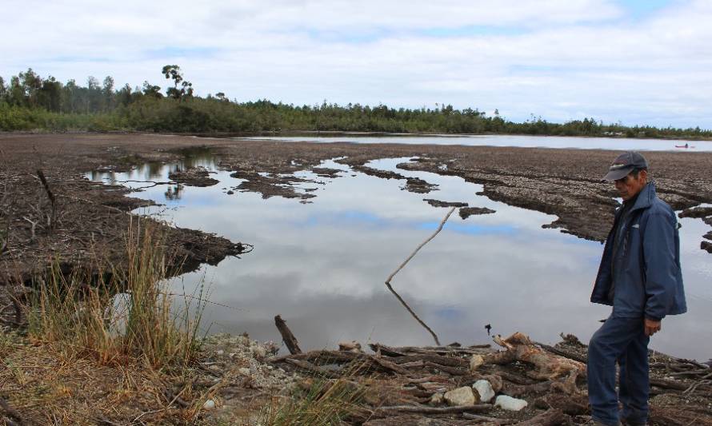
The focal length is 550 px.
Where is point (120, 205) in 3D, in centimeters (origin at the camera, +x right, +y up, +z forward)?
(-615, 19, 1448)

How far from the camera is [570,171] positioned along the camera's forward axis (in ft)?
86.0

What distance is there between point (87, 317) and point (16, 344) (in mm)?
577

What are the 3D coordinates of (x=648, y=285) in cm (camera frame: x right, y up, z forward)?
(188, -47, 357)

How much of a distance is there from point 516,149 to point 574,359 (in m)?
40.3

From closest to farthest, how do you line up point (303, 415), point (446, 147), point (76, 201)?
point (303, 415) < point (76, 201) < point (446, 147)

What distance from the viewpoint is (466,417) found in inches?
168

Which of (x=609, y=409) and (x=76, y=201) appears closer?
(x=609, y=409)

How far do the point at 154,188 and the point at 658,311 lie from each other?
18.7m

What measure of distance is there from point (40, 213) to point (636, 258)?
977cm

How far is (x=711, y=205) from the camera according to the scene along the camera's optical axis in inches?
692

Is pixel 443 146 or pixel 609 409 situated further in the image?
pixel 443 146

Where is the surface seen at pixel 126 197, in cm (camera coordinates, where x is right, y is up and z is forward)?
(-647, 43, 1566)

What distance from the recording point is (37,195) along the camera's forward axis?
42.2 feet

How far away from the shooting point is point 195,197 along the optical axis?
18.7m

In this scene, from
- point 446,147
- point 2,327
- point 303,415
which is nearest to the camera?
point 303,415

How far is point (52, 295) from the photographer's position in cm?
530

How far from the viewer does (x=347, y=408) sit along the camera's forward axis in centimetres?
400

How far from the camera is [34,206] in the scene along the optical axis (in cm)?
1088

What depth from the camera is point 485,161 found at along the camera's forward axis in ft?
103

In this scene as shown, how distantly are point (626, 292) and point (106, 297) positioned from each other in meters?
4.51

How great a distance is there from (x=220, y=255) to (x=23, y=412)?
24.1ft

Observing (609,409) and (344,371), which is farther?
(344,371)
